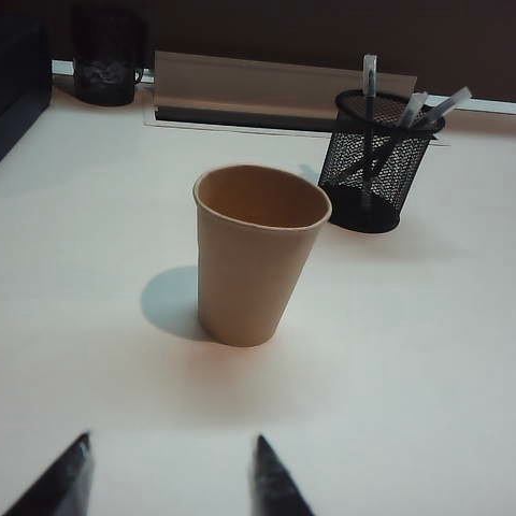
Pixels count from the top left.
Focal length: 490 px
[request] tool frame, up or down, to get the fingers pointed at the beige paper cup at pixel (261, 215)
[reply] Down.
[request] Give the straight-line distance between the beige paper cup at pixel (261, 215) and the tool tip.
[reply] About 23.0 cm.
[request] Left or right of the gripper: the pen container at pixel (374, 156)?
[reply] Right.
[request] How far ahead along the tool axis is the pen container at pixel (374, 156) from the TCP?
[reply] About 32.5 cm.
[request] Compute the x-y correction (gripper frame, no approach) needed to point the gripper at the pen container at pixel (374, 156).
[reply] 13.2 cm to the right; 4.0 cm down.
